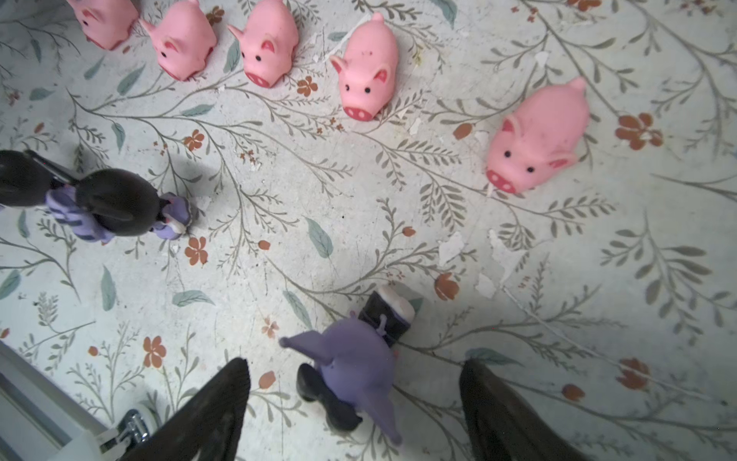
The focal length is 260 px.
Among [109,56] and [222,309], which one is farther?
[109,56]

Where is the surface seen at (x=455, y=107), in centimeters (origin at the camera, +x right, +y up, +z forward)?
(5.7, 6.2, 14.6)

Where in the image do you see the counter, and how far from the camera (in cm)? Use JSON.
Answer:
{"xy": [318, 199], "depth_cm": 15.5}

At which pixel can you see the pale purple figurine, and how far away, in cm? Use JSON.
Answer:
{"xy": [351, 375], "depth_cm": 9.9}

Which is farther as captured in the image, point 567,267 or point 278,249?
point 278,249

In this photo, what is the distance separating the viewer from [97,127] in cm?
20.7

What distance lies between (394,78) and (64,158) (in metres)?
0.27

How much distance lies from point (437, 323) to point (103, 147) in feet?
0.88

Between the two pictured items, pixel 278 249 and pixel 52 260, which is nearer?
pixel 278 249

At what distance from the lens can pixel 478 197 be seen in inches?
5.33

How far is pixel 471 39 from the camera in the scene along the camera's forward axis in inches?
5.94

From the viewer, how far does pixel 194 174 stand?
0.18 m

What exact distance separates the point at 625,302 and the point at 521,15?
15.0cm

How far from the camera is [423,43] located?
0.16 meters

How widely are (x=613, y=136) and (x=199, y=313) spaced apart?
244 millimetres

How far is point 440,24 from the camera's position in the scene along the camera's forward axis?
0.16 m

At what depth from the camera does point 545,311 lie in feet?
0.40

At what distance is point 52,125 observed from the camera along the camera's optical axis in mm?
220

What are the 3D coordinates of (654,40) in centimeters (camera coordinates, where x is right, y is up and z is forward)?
(15.0, 8.6, 13.0)
